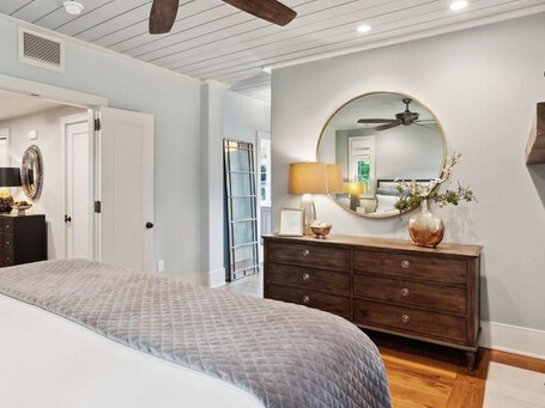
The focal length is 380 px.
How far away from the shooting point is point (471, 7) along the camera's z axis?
283cm

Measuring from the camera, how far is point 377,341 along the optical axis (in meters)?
3.24

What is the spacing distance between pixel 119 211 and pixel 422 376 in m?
2.82

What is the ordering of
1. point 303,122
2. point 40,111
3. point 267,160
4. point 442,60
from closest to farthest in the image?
point 442,60 → point 303,122 → point 40,111 → point 267,160

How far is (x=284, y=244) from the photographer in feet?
11.1

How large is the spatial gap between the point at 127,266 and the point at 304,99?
2434mm

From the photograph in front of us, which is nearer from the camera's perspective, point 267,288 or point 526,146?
point 526,146

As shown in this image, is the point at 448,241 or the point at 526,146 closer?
the point at 526,146

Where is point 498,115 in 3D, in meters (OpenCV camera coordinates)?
(1.72, -0.68, 3.04)

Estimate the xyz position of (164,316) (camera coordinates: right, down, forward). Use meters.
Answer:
(-0.39, 0.40, 1.34)

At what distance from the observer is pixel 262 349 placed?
3.61 ft

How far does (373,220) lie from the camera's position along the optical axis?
3.55 meters

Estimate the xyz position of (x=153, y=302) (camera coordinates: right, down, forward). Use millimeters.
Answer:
(-479, 394, 1496)

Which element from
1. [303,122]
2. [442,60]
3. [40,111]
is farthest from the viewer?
[40,111]

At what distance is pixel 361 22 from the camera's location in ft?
9.85

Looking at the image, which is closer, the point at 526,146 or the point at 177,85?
the point at 526,146

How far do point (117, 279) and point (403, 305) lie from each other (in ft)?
6.75

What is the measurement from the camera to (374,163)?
3.52 m

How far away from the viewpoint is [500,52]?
301 centimetres

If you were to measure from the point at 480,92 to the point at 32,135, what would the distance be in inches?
213

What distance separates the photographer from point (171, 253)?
4293mm

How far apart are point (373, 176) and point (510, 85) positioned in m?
1.21

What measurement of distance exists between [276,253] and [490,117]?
2.02 m
